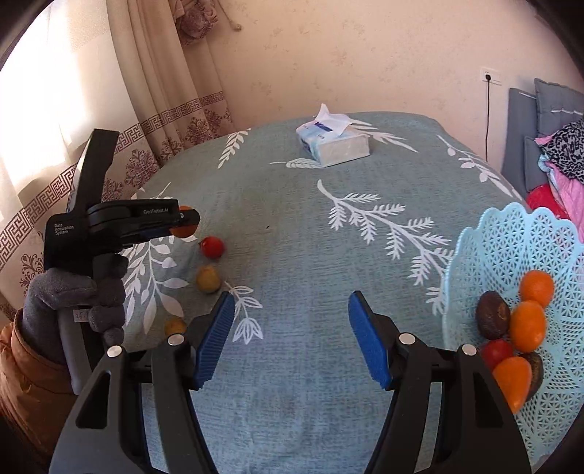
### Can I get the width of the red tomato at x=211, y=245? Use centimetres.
Roughly 2.8 cm.

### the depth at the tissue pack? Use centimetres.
Roughly 32.0 cm.

